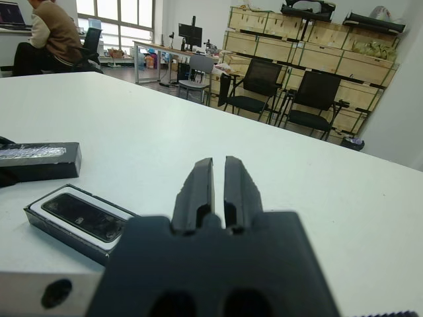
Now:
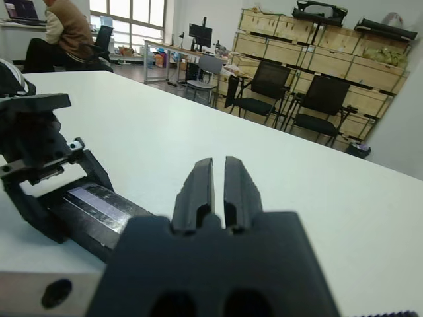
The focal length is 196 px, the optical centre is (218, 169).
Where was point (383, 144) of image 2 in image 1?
[375, 137]
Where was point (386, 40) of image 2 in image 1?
[374, 34]
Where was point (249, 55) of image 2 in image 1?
[240, 53]
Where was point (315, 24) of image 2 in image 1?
[304, 20]
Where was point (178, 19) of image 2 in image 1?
[167, 19]
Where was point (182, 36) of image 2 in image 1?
[171, 36]
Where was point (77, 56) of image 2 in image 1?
[66, 59]
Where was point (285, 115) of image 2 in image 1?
[278, 112]
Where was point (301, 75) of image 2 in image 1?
[292, 71]
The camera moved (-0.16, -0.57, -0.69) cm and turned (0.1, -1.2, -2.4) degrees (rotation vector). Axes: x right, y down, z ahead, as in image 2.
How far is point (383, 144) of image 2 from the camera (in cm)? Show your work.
In image 1: (375, 137)
Lens distortion: small
Without the rotation = (375, 137) rotated by (-0.1, 1.2, 2.4) degrees = (383, 144)
Parallax in x = 383 - 383 = 0 px, too small to triangulate
Depth by eye ≈ 223.6 cm
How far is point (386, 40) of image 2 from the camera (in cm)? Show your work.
In image 1: (374, 34)
Lens distortion: too large to triangulate
Depth by eye ≈ 213.8 cm
